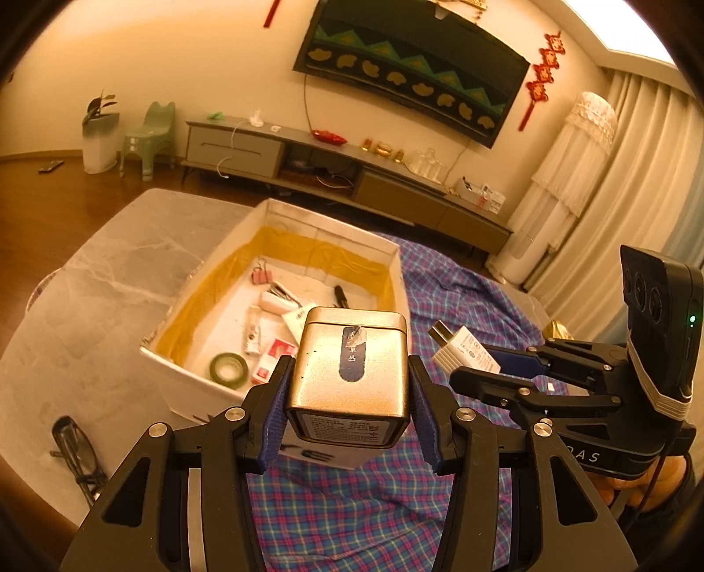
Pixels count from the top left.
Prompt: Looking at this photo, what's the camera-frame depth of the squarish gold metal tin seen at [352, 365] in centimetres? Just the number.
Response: 10

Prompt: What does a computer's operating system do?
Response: It manages the computer's hardware and lets other programs run.

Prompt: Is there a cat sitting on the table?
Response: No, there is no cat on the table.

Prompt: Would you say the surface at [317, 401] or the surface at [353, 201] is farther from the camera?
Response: surface at [353, 201]

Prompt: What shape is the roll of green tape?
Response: Round, like a ring

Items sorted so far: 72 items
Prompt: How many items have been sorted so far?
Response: So far, 72 items have been sorted.

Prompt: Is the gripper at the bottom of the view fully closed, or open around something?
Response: Open around an object

